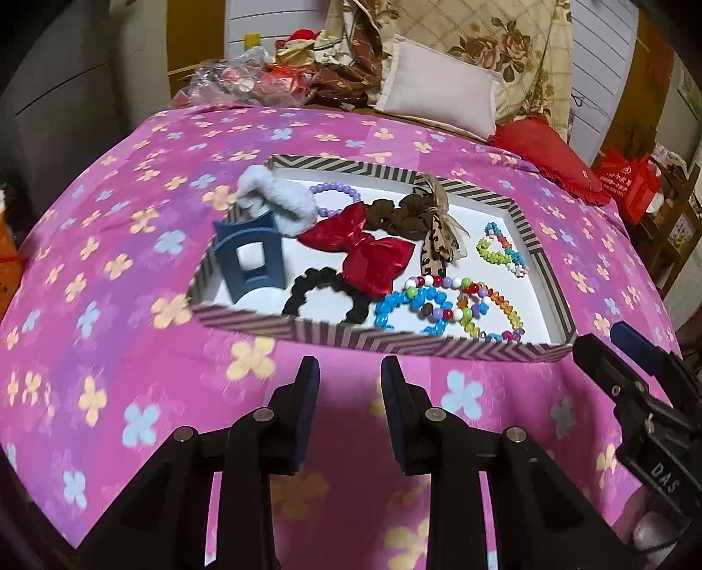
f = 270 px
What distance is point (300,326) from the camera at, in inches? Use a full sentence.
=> From where the picture was taken, point (300,326) is about 6.7 in away.
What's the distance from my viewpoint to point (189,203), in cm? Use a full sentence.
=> Point (189,203) is at a depth of 28.1 cm.
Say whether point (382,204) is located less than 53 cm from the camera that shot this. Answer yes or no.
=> yes
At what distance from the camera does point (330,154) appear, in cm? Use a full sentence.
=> Point (330,154) lies at roughly 38.7 cm from the camera.
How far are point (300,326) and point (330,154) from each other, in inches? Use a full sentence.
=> The distance of point (300,326) from point (330,154) is about 12.8 in.
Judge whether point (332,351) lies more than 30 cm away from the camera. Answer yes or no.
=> no
